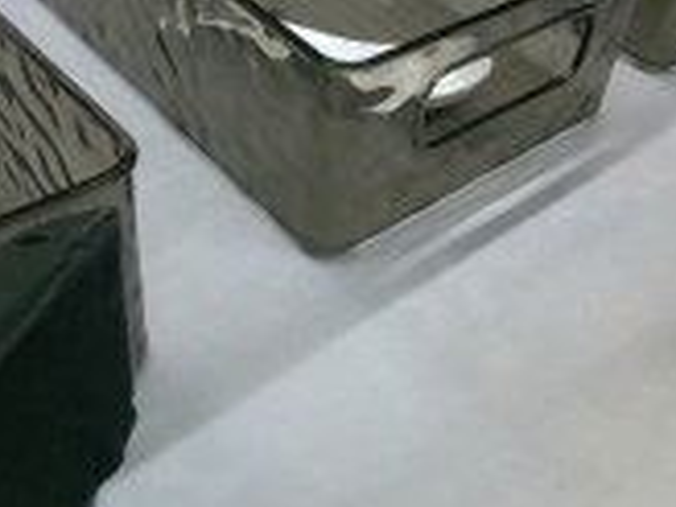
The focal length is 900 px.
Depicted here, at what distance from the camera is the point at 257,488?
0.235m

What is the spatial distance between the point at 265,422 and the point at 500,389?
0.068 meters

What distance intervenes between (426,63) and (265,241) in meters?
0.083

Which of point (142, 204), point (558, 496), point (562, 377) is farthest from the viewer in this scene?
point (142, 204)

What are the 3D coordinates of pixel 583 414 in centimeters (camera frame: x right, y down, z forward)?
(7.1, 4.6, 25.6)

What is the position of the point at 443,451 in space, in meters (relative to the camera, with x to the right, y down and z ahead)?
(0.029, 0.054, 0.246)

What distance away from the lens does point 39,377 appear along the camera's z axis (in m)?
0.080

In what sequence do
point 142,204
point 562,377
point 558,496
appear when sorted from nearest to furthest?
point 558,496 → point 562,377 → point 142,204

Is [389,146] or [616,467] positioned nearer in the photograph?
[616,467]

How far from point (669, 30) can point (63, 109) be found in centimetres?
25.9

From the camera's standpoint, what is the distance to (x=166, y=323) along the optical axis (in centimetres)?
27.1

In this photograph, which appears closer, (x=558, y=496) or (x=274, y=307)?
(x=558, y=496)

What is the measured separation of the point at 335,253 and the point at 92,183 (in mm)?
108

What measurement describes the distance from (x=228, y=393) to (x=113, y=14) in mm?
159

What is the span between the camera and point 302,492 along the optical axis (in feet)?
0.771

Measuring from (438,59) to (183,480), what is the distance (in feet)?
0.442

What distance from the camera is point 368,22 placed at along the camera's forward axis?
1.284 ft

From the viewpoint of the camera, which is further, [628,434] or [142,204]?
[142,204]

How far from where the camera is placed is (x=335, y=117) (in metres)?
0.250

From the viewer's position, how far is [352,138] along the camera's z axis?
0.259 meters

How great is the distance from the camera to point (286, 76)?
25.5 centimetres

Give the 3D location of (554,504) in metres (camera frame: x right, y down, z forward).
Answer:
(0.057, 0.066, 0.236)

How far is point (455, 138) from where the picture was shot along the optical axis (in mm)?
292
